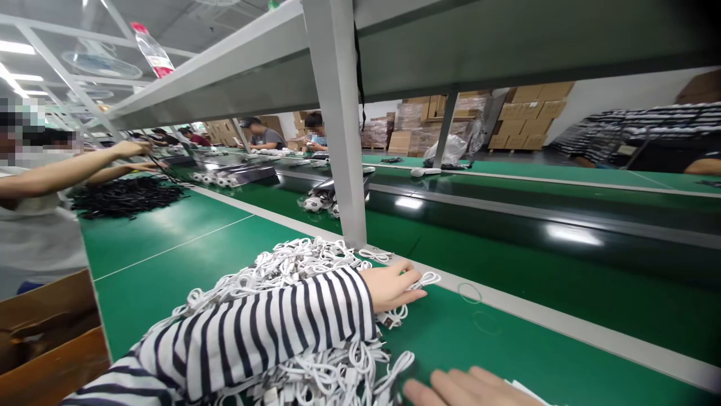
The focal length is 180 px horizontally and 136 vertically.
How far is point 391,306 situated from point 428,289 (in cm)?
11.6

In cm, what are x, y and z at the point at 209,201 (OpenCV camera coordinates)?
(-65.4, -1.1, 77.2)

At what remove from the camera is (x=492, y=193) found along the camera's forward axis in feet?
2.71

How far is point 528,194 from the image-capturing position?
28.53 inches

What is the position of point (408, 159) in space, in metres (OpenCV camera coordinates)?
(0.357, -0.416, 1.293)

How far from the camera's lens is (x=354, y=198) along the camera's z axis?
0.31 meters

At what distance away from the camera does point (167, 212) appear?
2.436 feet

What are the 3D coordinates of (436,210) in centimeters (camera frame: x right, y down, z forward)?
(45.4, 5.5, 104.4)

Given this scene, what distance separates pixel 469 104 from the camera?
410.8 cm

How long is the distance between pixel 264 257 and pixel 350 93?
1.207ft

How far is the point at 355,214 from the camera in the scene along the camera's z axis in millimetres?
338

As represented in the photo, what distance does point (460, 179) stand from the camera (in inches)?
39.57

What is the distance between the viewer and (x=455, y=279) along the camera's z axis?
12.81 inches

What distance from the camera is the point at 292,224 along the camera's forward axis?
0.53 metres
